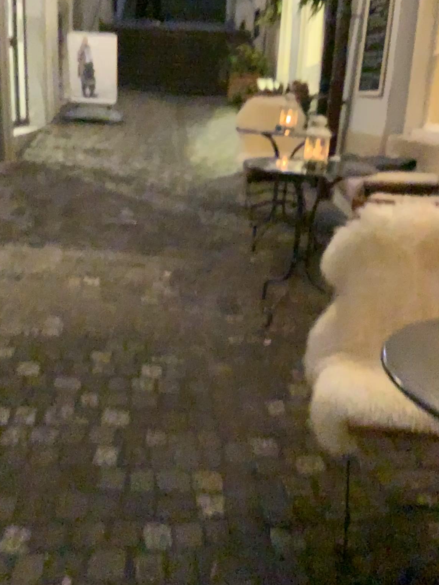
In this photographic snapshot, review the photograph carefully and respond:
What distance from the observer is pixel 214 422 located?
7.13 feet

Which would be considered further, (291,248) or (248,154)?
(248,154)

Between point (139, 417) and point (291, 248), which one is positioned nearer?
point (139, 417)

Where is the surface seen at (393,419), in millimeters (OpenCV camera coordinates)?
(401, 293, 1431)

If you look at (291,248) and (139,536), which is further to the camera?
(291,248)

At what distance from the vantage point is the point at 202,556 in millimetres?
1633

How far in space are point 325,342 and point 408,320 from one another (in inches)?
9.5

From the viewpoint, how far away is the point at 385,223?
1.71 metres

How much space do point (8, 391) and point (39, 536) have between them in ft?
2.29

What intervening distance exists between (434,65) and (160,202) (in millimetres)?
2126

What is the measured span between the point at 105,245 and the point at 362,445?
222 cm

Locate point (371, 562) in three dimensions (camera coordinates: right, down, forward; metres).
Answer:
(0.40, 0.71, 1.65)

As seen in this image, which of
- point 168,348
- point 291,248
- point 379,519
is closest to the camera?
point 379,519

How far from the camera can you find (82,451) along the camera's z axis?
1.96 m

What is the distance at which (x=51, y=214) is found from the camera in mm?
4137

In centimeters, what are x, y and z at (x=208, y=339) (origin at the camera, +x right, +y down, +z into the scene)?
(-5, 21, 273)

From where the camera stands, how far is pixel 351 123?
4893 mm

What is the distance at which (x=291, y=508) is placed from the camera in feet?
5.99

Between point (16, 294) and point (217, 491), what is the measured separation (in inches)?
61.3

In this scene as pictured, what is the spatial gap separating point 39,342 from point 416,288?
1553mm

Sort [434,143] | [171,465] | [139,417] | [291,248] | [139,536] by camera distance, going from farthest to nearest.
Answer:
[434,143]
[291,248]
[139,417]
[171,465]
[139,536]

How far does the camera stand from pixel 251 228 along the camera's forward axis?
13.8ft

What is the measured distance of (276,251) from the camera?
3.79 m
